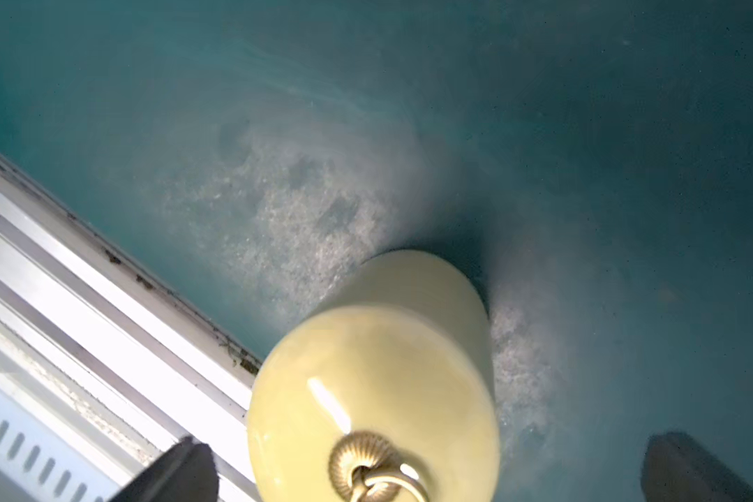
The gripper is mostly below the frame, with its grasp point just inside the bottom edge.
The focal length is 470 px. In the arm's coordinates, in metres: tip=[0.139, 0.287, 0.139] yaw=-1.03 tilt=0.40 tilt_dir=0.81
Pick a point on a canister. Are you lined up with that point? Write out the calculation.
Canister: pixel (375, 392)
Spot straight below the gripper: (439, 388)
Error right in the image ≈ -0.018 m
Error up in the image ≈ -0.001 m
Image right, in the arm's axes = (cos(yaw), sin(yaw)) = (cos(-1.03), sin(-1.03)) = (0.515, -0.857)
Image up, in the arm's axes = (-sin(yaw), cos(yaw)) = (0.857, 0.515)
Move = error right * image right + error up * image up = -0.018 * (0.515, -0.857) + (-0.001) * (0.857, 0.515) = (-0.010, 0.015) m
Target = tip + move = (0.139, 0.287) + (-0.010, 0.015) = (0.129, 0.302) m
Length of the move = sqrt((-0.010)^2 + 0.015^2) = 0.018 m
Lined up (within 0.02 m)? 0.018 < 0.02, so yes
